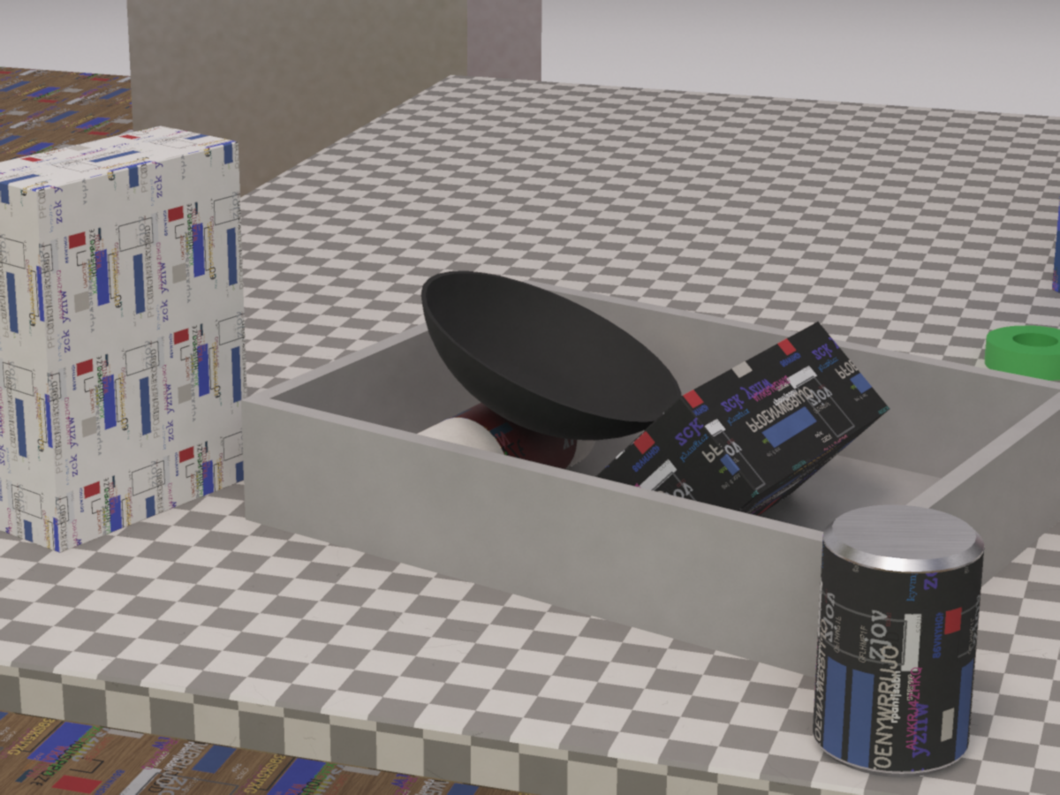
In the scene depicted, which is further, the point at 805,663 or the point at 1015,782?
the point at 805,663

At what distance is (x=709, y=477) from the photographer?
4.059 feet

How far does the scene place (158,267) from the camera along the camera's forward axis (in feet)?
4.371

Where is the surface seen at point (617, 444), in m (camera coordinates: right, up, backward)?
(0.056, -0.030, -1.484)

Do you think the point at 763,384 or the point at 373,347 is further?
the point at 373,347

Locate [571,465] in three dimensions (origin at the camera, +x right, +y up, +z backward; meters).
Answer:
(0.025, -0.042, -1.424)

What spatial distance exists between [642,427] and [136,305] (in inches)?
11.72

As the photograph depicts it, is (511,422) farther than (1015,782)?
Yes

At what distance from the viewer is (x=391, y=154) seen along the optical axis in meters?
2.250

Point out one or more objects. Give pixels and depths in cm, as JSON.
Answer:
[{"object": "bowl", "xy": [544, 358], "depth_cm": 142.1}, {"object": "can", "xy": [897, 639], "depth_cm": 105.1}]

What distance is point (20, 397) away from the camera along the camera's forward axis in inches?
51.35

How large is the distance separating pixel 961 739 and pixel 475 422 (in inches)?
15.04

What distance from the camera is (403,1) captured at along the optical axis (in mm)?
2800

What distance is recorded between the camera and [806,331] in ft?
4.422

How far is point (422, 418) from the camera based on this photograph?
1486mm

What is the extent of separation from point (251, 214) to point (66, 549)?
29.60 inches

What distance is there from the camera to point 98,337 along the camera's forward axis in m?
1.307

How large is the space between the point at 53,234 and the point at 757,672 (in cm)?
44.9
